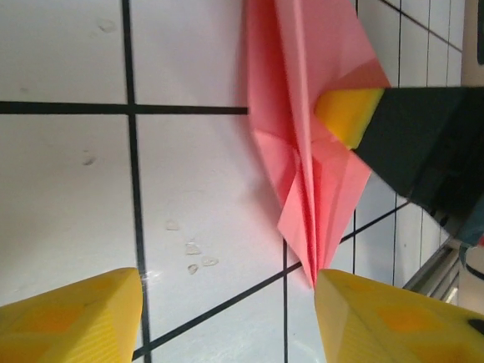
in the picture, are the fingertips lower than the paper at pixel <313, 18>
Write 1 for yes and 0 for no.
1
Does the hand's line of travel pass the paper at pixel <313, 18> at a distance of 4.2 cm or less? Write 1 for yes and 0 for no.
0
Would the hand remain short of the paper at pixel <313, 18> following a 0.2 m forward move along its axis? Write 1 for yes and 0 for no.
0
